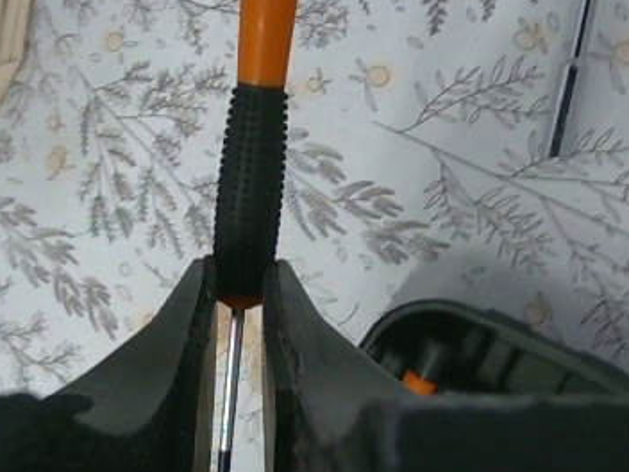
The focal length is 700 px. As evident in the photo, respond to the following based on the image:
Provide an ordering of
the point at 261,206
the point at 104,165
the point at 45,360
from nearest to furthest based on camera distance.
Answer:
the point at 261,206, the point at 104,165, the point at 45,360

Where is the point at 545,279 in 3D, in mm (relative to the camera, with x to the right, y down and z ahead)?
(82, 15, 261)

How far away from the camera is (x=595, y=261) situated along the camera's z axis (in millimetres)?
254

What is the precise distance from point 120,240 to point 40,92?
3.60 inches

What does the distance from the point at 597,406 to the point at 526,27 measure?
245 mm

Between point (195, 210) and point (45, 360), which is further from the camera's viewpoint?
point (45, 360)

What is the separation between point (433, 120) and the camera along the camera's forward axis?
0.892ft

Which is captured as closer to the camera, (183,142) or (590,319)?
(590,319)

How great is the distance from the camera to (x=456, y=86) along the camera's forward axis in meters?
0.268

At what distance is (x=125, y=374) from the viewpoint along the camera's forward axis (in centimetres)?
8.4

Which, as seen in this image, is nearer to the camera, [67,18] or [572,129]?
[572,129]

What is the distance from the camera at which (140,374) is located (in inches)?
3.33

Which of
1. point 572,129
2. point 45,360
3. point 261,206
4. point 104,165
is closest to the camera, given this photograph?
point 261,206

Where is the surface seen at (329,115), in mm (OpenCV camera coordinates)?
(6, -50, 287)

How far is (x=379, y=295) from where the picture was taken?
284 mm

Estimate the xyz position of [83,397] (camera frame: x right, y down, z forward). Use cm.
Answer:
(-2.5, 1.7, 7.4)

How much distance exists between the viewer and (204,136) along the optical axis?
12.21 inches

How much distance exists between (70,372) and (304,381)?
296 mm

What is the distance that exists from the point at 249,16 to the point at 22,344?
0.955 feet

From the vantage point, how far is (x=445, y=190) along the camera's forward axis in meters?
0.272

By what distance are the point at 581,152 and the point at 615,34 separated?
0.137 feet

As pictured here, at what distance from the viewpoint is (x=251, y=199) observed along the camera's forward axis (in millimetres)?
134

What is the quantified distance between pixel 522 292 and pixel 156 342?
194mm
